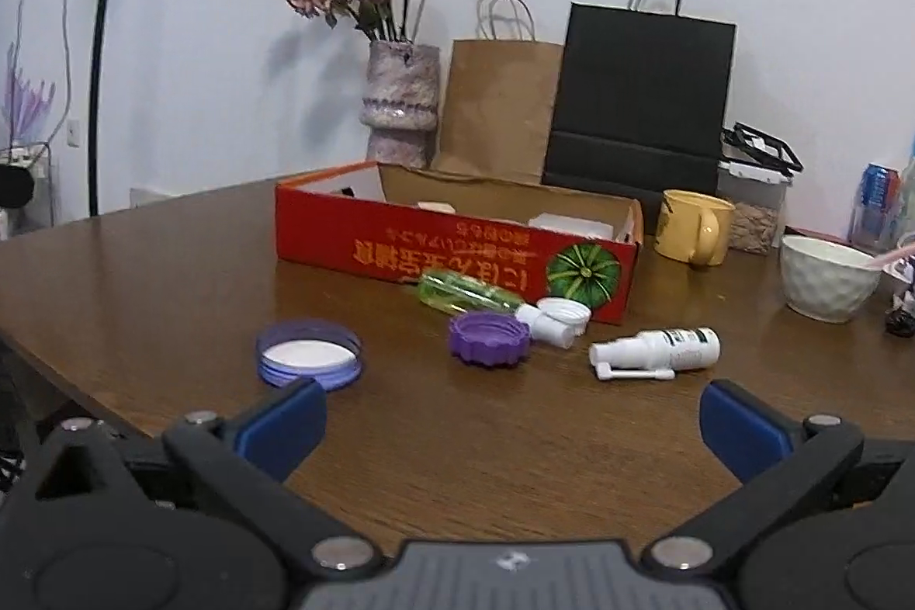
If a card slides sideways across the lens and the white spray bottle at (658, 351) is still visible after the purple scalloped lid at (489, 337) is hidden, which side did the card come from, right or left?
Left.
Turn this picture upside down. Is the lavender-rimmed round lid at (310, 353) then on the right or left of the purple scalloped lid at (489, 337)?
Right.
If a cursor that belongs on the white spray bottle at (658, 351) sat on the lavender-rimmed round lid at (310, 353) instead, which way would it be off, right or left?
Left.
